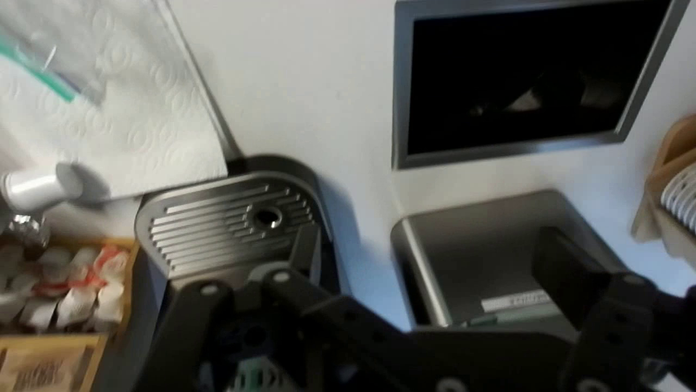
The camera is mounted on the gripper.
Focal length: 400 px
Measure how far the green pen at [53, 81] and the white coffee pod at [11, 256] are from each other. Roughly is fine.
approx 22 cm

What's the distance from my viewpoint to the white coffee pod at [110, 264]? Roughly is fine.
Maybe 45 cm.

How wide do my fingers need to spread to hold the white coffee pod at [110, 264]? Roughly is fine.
3 cm, roughly.

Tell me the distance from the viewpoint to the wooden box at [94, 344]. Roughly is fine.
About 37 cm from the camera.

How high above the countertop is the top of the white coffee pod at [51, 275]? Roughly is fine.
It reaches 6 cm.

